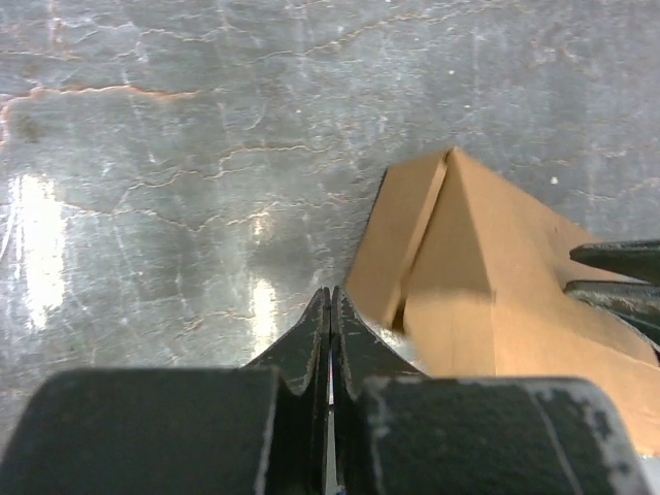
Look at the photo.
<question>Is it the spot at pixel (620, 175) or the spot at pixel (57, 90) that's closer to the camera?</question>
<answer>the spot at pixel (57, 90)</answer>
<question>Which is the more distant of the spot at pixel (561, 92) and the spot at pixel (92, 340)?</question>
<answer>the spot at pixel (561, 92)</answer>
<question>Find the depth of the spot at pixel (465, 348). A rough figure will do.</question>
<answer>162 mm</answer>
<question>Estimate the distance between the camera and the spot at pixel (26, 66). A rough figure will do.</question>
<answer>169 mm</answer>
